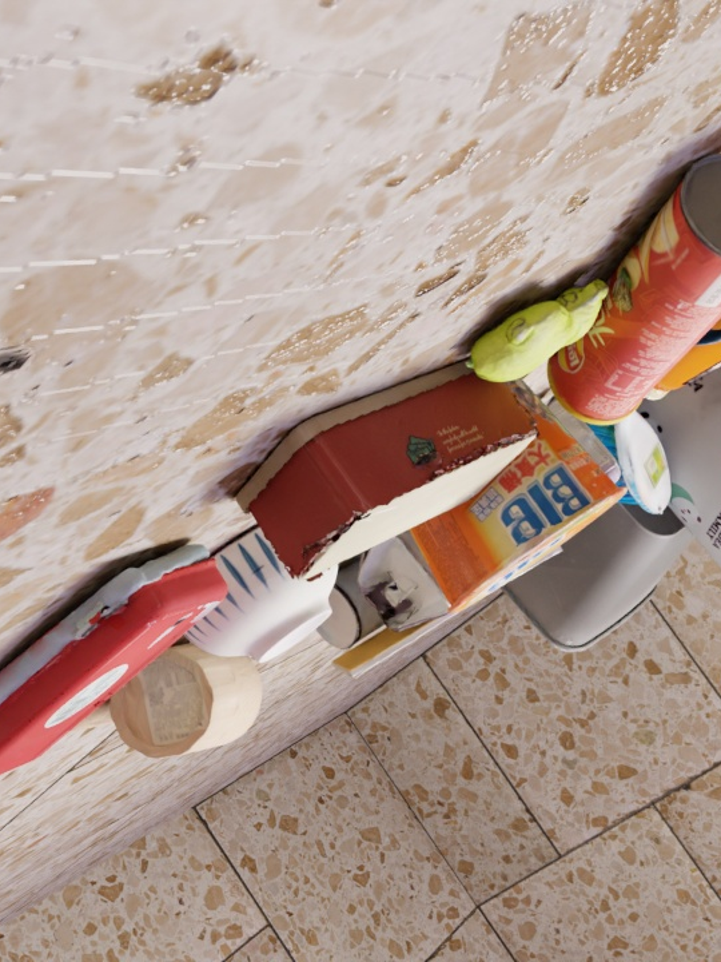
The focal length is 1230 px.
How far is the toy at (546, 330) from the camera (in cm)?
71.2
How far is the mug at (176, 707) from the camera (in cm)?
92.6
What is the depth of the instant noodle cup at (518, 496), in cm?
84.9
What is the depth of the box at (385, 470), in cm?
70.0
